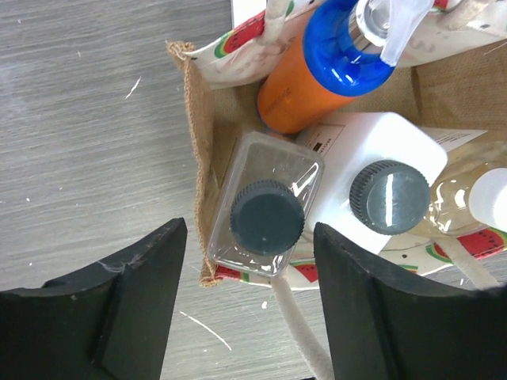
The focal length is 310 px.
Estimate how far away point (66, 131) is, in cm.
30.1
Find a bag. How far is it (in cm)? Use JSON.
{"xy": [202, 150], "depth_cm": 17.2}
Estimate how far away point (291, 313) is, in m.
0.16
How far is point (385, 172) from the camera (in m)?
0.14
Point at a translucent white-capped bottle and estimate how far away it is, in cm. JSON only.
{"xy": [491, 198], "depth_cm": 15.1}
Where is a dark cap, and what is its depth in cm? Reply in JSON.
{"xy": [388, 170], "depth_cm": 14.1}
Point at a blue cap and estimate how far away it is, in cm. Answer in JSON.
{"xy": [337, 59], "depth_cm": 16.3}
